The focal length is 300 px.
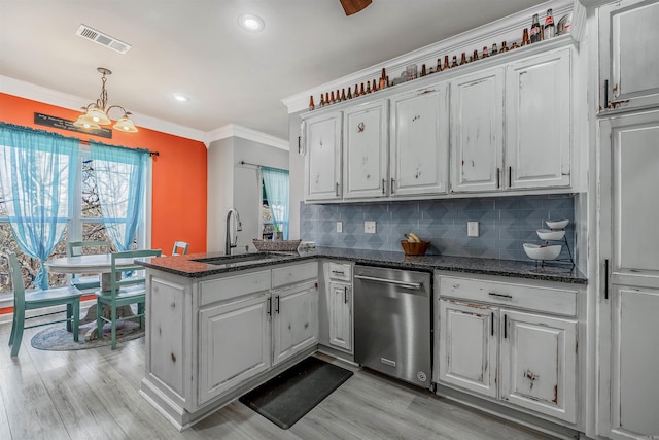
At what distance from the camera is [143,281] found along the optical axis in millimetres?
3051

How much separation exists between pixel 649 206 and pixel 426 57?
2.05 meters

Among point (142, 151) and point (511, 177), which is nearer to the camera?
point (511, 177)

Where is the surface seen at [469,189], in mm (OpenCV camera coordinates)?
(1048, -232, 2217)

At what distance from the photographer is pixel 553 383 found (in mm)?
1649

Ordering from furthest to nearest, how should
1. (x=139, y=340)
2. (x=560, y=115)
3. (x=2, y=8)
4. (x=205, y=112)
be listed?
1. (x=205, y=112)
2. (x=139, y=340)
3. (x=2, y=8)
4. (x=560, y=115)

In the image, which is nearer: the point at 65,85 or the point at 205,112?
the point at 65,85

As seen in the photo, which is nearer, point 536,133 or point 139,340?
point 536,133

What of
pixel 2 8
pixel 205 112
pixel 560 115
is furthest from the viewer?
pixel 205 112

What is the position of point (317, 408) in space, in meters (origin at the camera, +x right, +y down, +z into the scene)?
(-0.08, 1.24, 1.95)

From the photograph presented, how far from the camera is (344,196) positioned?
2.89 m

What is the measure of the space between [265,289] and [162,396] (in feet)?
2.97

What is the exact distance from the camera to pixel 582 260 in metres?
1.76

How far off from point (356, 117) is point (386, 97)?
1.08 feet

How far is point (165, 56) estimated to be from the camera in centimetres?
284

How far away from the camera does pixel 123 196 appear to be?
422cm

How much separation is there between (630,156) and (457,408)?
1.75 m

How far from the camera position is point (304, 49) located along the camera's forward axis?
2.71m

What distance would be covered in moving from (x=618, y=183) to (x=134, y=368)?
3.46 meters

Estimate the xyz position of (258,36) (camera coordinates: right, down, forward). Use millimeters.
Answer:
(-602, -1565, 2520)

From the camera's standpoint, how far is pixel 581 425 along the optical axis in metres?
1.58

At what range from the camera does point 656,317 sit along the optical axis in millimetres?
1386

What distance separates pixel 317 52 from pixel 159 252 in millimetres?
2509
